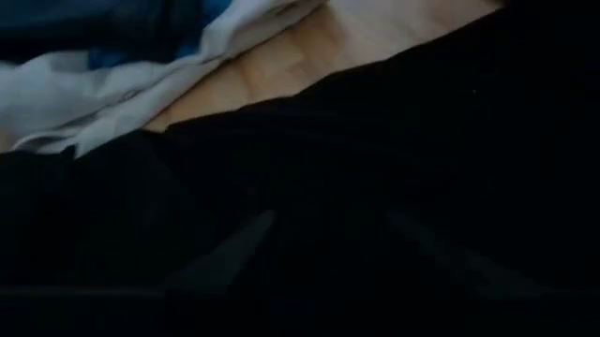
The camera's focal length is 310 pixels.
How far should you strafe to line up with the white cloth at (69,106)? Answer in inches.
7.9 in to the left
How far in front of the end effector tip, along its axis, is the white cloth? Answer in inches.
6.1 in
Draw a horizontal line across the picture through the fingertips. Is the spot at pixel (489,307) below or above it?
below
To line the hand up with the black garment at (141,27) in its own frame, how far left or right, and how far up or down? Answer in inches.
5.4 in to the left, 3.0 in up
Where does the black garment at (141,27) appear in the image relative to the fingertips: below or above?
above
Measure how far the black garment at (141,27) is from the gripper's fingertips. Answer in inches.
9.0 in
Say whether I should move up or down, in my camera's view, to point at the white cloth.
up
